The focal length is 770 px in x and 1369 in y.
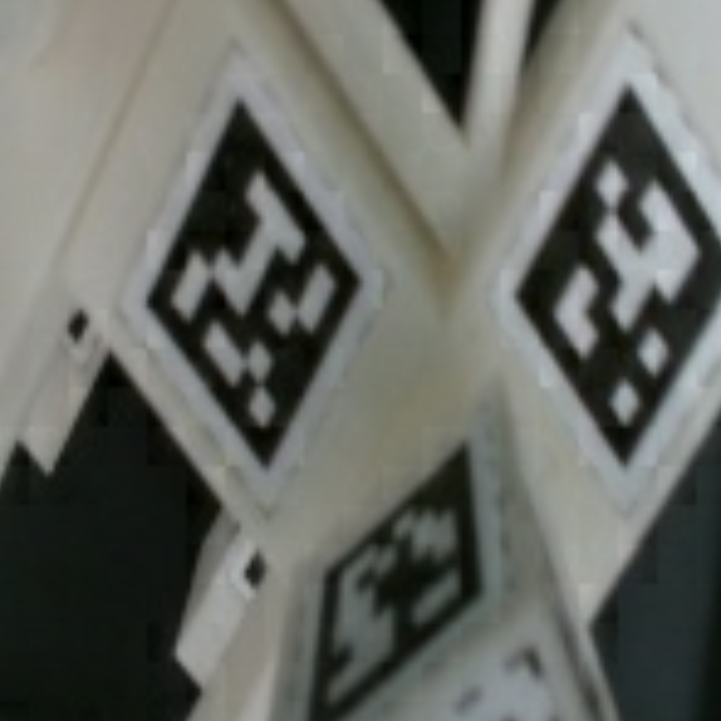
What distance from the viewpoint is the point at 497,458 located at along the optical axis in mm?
84

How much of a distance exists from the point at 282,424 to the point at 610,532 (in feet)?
0.148

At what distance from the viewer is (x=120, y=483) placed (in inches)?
8.20

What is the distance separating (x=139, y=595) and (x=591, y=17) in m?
0.157

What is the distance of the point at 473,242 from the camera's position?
0.336 ft

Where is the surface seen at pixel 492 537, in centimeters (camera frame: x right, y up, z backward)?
(1.3, -1.0, -7.6)

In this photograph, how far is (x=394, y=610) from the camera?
0.262 ft

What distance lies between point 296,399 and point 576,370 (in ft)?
0.121

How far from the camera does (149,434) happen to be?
206 mm

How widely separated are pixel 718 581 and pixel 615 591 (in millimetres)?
28

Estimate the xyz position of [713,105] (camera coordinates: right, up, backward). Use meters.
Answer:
(0.043, 0.018, -0.094)

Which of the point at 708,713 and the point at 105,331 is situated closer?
the point at 105,331

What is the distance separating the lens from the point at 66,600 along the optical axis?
0.215 metres

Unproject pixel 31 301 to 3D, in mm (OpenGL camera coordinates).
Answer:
(-43, 4, -103)

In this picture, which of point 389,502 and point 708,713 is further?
point 708,713

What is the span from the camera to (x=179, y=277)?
0.102 meters

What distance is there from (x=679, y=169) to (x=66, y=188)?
0.253ft

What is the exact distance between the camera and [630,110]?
0.310 feet

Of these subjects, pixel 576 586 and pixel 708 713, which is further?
pixel 708 713

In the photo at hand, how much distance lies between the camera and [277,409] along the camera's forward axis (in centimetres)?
10.4
